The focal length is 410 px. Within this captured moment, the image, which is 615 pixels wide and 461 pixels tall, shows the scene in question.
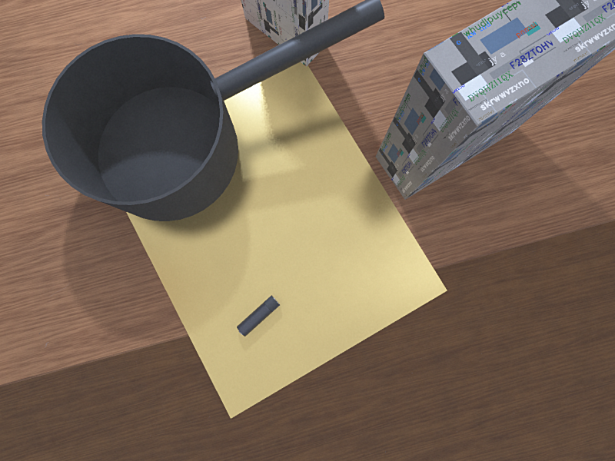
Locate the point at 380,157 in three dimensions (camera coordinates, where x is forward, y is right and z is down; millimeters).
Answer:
(457, 82, -83)

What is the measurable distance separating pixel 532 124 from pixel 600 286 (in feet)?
3.231

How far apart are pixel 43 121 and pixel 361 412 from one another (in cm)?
106.5

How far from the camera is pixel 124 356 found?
117.8 centimetres

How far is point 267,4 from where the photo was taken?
434mm

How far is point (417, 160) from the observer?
0.373 metres

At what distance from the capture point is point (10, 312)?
17.55 inches

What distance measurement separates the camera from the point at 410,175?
0.406 meters

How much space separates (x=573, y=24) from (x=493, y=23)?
5.3cm

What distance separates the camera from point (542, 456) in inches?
44.33

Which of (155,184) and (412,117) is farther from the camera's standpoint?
(155,184)

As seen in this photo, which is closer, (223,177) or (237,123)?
(223,177)

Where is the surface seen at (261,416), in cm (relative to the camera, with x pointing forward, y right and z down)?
(114.9, -13.0, 52.8)

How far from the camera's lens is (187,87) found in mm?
478

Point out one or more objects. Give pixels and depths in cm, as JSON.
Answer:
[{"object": "box", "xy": [490, 84], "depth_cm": 26.5}, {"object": "pot", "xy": [163, 117], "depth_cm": 47.6}, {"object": "battery", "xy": [257, 316], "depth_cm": 42.9}]

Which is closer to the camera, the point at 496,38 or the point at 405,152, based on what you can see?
the point at 496,38

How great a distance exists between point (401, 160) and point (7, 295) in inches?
17.78

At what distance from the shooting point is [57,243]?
45.8 centimetres
